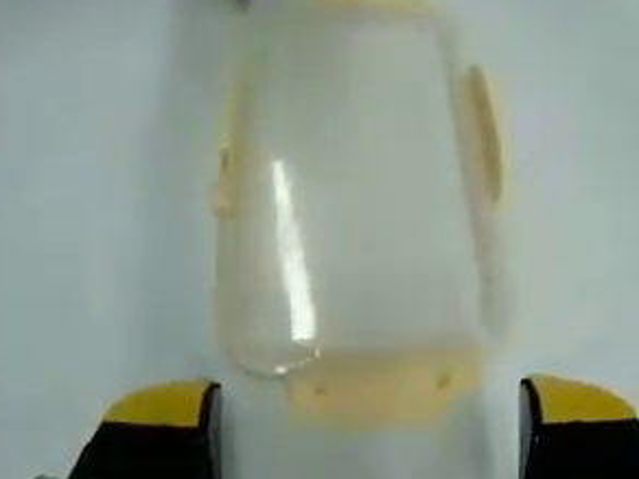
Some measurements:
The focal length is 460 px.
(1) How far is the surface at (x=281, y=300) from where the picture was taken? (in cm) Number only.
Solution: 16.8
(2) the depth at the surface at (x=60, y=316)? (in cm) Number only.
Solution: 15.9
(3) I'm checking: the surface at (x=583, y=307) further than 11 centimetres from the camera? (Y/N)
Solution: Y
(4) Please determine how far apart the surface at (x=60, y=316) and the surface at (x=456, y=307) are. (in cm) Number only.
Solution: 15.2
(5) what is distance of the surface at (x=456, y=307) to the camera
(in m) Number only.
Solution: 0.172
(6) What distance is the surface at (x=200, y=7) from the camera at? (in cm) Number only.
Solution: 21.5
